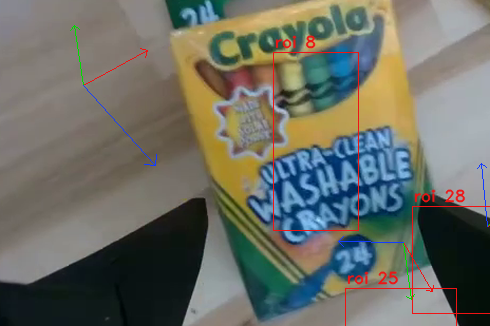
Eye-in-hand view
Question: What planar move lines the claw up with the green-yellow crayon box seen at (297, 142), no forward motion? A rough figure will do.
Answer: Translate 0 inches left and 1 inch up.

